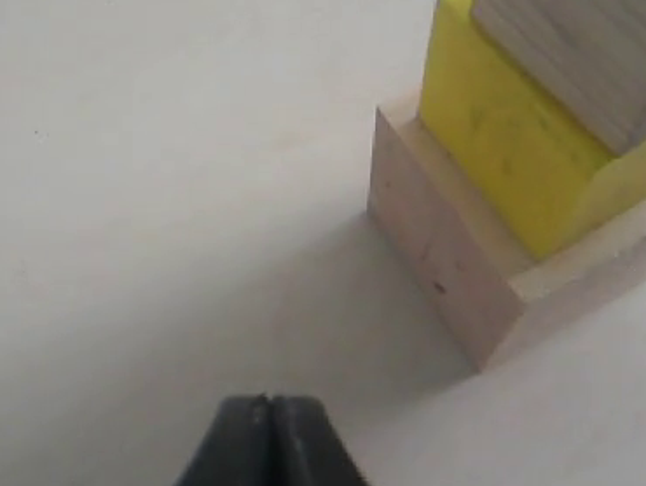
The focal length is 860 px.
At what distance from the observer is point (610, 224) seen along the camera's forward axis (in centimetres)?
25.2

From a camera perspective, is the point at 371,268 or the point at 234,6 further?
the point at 234,6

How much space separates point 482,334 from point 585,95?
4.64 inches

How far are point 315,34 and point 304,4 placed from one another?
1.6 centimetres

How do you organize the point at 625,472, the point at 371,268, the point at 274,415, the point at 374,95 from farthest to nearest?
the point at 374,95 → the point at 371,268 → the point at 625,472 → the point at 274,415

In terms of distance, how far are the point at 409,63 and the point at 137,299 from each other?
0.494 feet

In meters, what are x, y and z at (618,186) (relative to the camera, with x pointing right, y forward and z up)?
(0.074, 0.221, 0.014)

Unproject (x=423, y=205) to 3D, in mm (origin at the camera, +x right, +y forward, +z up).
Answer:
(32, 277, 12)

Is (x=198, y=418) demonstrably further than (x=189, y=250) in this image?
No

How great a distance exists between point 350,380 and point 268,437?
0.215 meters

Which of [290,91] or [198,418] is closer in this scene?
[198,418]

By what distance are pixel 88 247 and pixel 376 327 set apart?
0.116m

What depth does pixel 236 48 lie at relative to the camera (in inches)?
14.51

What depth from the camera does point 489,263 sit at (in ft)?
0.826

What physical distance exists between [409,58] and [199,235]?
11.8 centimetres

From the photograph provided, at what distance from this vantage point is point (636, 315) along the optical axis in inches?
12.77

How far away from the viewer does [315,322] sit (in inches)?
12.69

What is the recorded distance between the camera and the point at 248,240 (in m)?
0.334

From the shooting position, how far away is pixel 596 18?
0.560 feet

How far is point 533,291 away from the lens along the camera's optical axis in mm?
246

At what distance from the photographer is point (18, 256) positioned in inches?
13.04

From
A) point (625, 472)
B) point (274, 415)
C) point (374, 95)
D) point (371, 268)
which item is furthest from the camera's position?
point (374, 95)

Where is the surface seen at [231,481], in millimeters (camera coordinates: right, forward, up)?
(-10, 91, -25)
